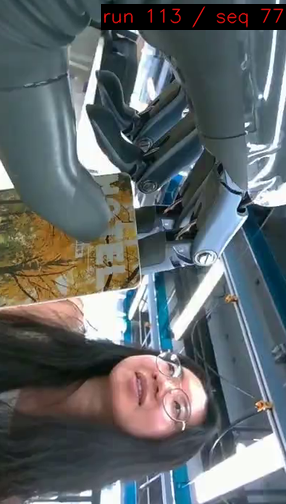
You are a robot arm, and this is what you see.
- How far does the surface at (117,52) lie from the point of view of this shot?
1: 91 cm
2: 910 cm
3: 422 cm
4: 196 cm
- 1: 91 cm
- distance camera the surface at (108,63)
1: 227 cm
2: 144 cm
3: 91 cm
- 3: 91 cm
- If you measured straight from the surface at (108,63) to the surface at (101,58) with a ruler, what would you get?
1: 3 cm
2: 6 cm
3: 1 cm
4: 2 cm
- 1: 3 cm
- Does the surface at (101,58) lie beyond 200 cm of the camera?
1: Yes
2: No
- 2: No
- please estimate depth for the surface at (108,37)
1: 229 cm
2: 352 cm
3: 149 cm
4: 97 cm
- 4: 97 cm
